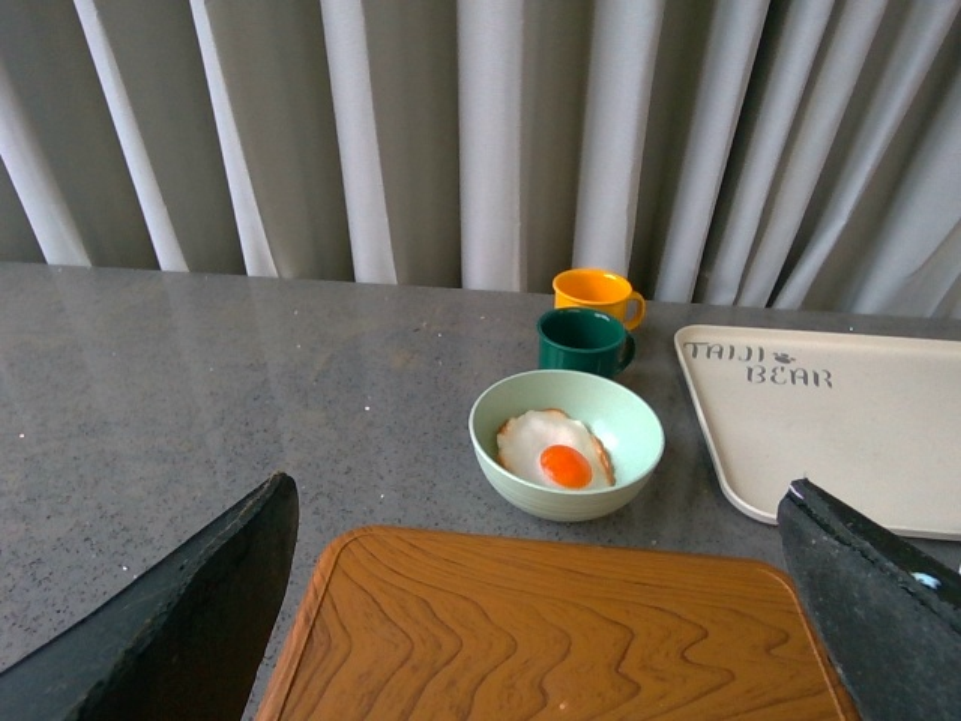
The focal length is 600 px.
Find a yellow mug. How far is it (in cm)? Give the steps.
Location: (595, 289)
Endpoints: (555, 281), (645, 308)
Span in pixels = sqrt((645 - 555)^2 + (308 - 281)^2) = 94 px
True span: about 9.9 cm
Depth = focal length * true span / span in pixels = 600 * 9.9 / 94 = 63.2 cm
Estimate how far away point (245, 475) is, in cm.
44.0
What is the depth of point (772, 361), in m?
0.589
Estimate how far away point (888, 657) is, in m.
0.076
